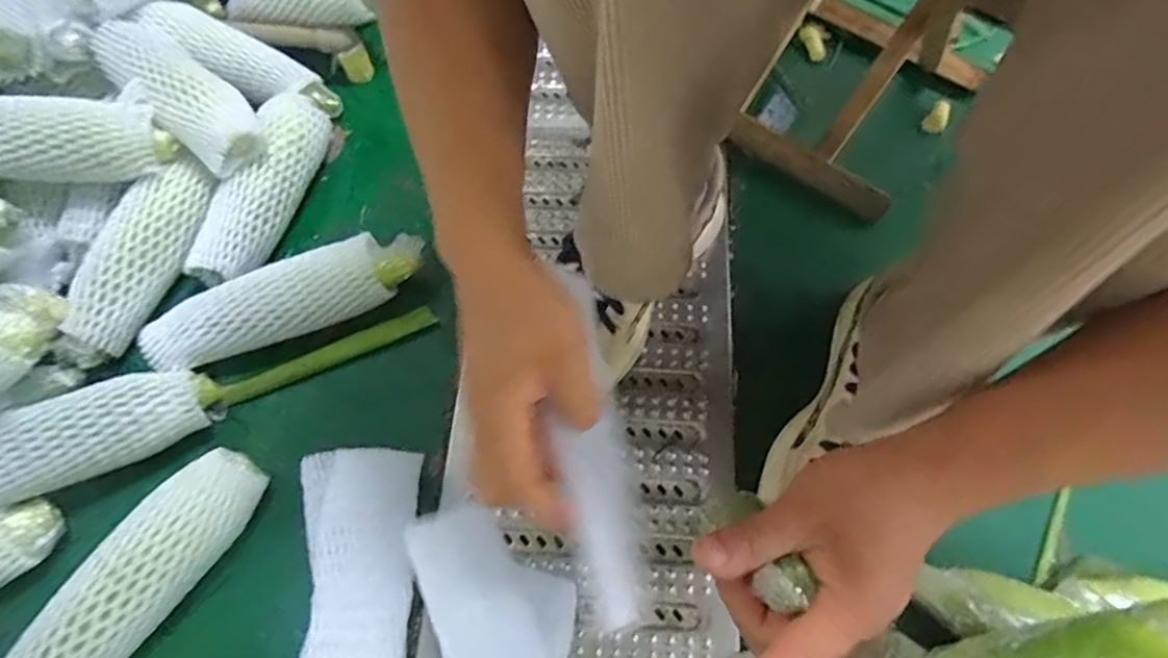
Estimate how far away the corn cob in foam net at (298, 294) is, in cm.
55.0
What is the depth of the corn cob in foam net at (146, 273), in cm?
56.4
